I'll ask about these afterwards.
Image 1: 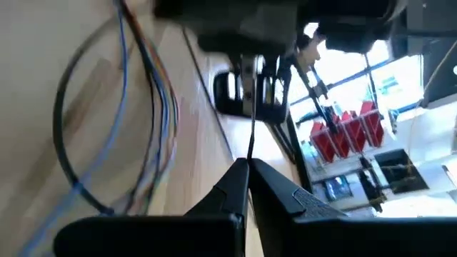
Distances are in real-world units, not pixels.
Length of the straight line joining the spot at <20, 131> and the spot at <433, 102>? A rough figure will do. 14 feet
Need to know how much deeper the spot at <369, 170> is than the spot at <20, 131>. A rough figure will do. 9 feet
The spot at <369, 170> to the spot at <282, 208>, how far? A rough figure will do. 11 feet
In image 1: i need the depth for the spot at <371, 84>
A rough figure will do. 11 feet
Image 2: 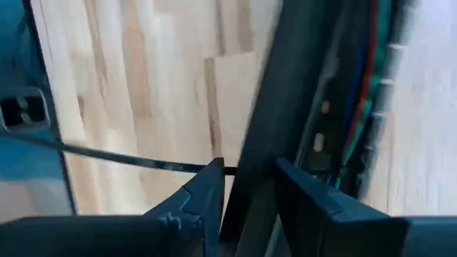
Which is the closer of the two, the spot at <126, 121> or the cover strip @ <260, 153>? The cover strip @ <260, 153>
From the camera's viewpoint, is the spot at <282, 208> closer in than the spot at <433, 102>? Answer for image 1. Yes
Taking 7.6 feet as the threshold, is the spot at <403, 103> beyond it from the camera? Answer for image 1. Yes
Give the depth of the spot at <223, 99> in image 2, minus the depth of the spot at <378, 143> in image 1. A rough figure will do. -11 feet
